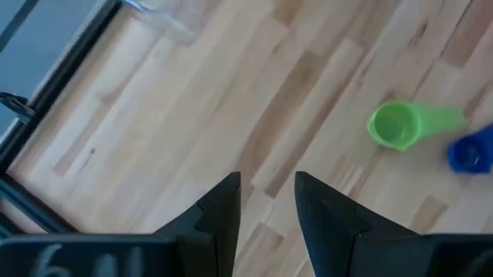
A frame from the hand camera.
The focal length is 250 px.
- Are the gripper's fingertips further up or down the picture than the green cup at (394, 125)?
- Down
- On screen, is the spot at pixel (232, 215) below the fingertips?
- Yes
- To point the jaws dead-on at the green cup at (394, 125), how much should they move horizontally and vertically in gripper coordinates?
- Right 210 millimeters and down 51 millimeters
